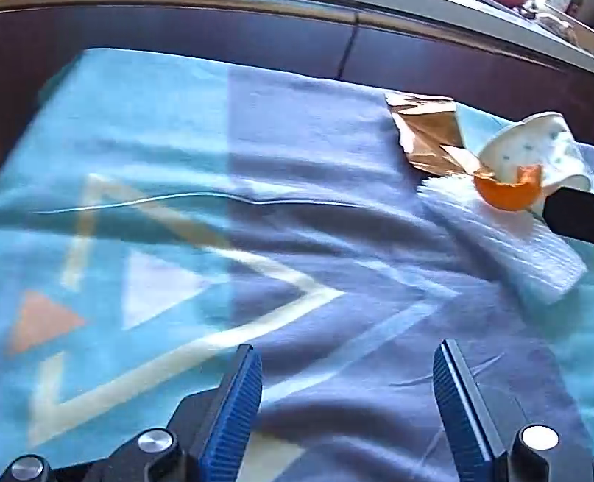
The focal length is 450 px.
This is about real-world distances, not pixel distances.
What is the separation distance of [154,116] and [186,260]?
130 mm

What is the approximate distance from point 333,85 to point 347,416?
0.31m

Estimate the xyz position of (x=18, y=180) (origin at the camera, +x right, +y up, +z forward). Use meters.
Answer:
(-0.148, 0.031, 0.206)

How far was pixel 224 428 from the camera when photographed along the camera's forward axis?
0.09 meters

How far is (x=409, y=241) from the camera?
0.26m

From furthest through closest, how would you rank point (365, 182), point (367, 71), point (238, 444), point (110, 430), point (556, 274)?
point (367, 71)
point (365, 182)
point (556, 274)
point (110, 430)
point (238, 444)

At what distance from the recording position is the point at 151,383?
0.15 meters

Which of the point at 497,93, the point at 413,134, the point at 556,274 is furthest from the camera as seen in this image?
the point at 497,93

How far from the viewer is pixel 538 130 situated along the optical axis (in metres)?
0.34

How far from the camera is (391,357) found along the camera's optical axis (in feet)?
0.63

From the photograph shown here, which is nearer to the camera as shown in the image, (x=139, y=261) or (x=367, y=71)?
(x=139, y=261)

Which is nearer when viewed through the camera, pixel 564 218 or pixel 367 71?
pixel 564 218

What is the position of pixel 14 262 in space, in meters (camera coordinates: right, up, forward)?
(-0.126, -0.010, 0.173)

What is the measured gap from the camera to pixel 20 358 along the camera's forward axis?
144 millimetres

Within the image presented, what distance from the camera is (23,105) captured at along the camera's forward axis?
45.9 centimetres

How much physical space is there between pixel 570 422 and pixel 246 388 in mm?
176

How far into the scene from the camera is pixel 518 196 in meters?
0.28

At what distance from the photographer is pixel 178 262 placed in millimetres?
203

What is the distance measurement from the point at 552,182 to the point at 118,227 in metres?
0.30

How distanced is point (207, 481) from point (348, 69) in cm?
65.7

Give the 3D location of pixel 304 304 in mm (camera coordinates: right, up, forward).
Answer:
(3, -29, 204)

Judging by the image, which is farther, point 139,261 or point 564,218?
point 139,261

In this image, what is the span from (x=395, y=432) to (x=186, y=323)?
0.308ft
